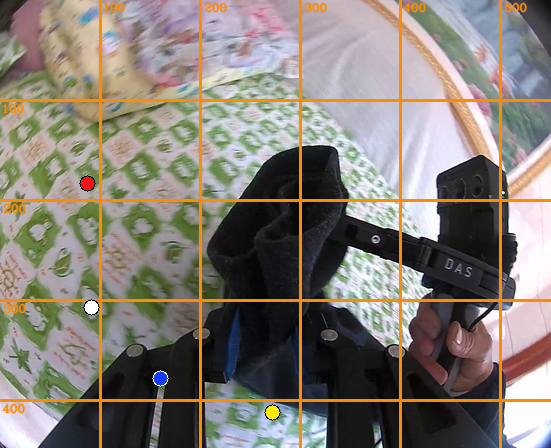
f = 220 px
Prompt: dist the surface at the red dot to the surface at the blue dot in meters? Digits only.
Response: 0.210

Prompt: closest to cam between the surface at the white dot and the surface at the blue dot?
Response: surface at the blue dot

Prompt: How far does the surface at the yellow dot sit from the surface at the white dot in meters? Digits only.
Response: 0.207

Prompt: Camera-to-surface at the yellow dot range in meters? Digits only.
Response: 0.178

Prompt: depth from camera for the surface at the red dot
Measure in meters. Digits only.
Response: 0.168

